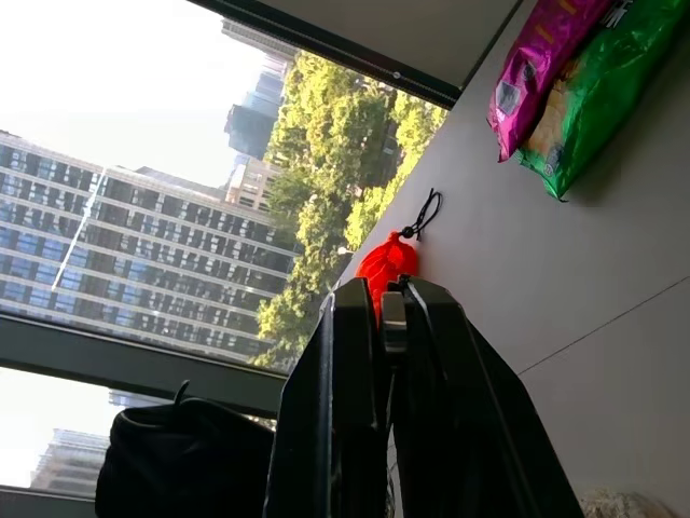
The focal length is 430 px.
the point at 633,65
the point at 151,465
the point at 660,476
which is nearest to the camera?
the point at 660,476

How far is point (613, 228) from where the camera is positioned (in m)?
0.257

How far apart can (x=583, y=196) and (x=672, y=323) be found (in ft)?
0.351

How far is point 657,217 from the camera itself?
0.760 ft

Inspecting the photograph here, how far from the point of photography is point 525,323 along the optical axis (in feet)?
1.006

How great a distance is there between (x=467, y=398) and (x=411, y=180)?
60.1 centimetres

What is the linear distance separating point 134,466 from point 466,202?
841 mm

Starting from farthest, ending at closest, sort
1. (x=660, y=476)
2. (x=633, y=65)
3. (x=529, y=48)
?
(x=529, y=48)
(x=633, y=65)
(x=660, y=476)

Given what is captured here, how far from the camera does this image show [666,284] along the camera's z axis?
0.217m

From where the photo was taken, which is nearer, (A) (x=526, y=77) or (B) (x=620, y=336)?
(B) (x=620, y=336)

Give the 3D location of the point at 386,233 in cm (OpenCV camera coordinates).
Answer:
(7.3, -5.1, 67.0)

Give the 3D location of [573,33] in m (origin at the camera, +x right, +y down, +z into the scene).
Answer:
(0.155, -0.155, 0.282)

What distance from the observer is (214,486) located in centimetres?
88.7

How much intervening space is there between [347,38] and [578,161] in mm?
471

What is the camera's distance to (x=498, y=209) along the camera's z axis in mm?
384

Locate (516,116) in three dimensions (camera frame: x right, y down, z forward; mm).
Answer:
(135, -115, 326)

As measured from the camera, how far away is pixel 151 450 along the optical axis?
0.889 m

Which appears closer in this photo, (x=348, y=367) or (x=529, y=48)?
(x=348, y=367)

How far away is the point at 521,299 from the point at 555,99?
0.467ft

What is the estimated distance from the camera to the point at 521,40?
34.1cm

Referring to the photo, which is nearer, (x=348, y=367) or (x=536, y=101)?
(x=348, y=367)

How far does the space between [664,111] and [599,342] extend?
0.138m

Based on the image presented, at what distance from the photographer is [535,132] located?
31.5cm
